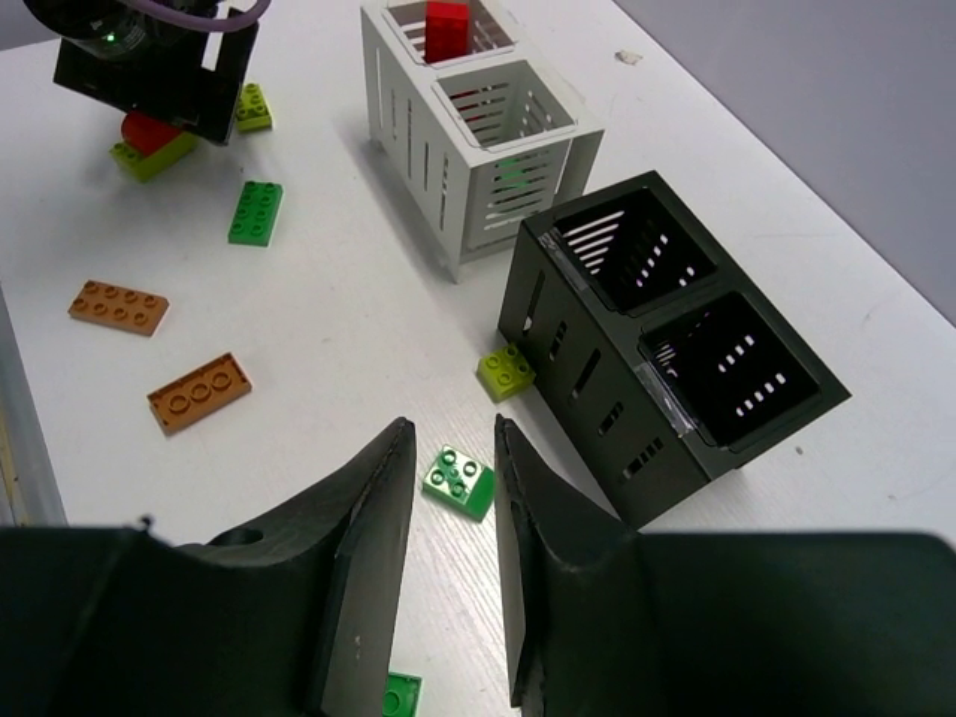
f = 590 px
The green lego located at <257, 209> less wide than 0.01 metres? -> Nope
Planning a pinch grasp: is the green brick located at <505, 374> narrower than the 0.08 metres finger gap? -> Yep
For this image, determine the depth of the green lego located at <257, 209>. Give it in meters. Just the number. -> 0.499
